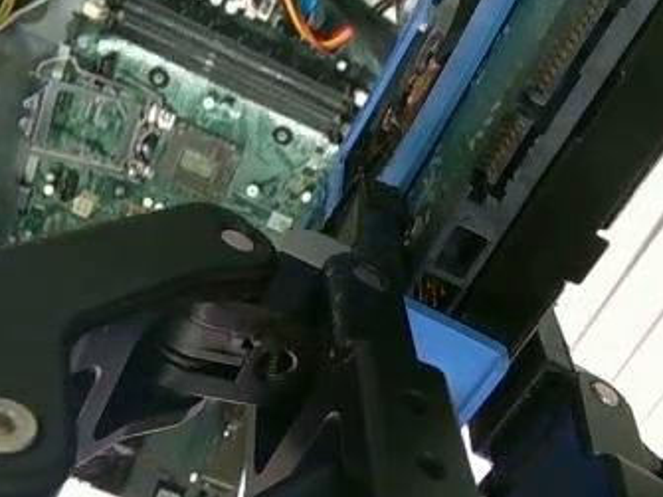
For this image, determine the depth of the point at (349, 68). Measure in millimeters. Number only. 442
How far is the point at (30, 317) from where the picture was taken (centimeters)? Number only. 8.4
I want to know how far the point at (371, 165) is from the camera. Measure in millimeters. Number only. 180
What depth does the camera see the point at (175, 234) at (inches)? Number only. 4.2
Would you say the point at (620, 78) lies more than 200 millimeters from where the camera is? no
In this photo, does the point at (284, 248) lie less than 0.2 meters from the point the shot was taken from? yes
